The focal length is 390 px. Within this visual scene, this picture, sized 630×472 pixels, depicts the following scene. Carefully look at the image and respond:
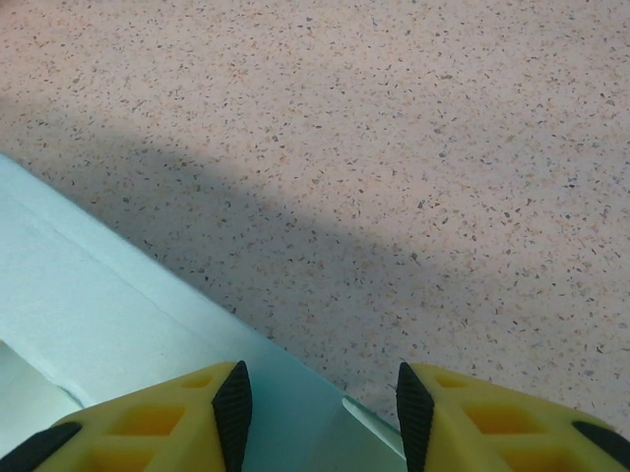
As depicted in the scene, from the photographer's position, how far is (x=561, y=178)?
22.2 centimetres

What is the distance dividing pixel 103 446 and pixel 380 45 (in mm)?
277

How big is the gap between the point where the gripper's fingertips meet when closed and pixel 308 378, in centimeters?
0.7

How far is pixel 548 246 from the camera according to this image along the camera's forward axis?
0.680 feet

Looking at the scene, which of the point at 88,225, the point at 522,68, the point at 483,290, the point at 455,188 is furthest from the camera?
the point at 522,68

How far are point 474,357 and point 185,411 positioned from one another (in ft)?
0.525

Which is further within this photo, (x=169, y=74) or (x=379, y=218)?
(x=169, y=74)

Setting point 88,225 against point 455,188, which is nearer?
point 88,225

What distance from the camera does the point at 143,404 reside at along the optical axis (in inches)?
2.76

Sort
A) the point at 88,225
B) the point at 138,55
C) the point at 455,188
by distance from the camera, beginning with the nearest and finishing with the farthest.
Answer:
the point at 88,225, the point at 455,188, the point at 138,55

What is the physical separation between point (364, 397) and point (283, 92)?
0.193 meters

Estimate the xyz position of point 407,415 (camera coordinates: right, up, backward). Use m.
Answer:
(0.020, -0.039, -0.086)

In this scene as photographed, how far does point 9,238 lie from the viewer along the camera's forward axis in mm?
118

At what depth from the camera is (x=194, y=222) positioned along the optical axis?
22.4 centimetres

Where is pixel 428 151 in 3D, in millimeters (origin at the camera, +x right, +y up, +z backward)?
(68, 53, -233)

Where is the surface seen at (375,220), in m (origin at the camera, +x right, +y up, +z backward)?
(0.033, 0.011, -0.218)

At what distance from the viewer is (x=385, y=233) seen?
21.5 cm

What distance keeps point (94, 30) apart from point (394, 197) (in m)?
0.257

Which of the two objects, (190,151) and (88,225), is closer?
(88,225)

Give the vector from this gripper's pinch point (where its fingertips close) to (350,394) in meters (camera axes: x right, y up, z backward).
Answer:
(0.015, -0.040, -0.093)

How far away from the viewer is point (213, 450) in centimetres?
6.8

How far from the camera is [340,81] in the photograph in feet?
0.840

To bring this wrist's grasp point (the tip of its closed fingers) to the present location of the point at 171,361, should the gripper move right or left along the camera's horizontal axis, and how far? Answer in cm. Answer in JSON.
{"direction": "left", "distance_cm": 4.0}

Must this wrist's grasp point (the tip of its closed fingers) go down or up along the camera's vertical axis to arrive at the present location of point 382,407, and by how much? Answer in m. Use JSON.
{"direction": "down", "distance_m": 0.045}

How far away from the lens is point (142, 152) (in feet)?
0.799

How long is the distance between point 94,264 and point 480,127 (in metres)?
0.222

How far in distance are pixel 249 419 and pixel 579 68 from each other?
29.0cm
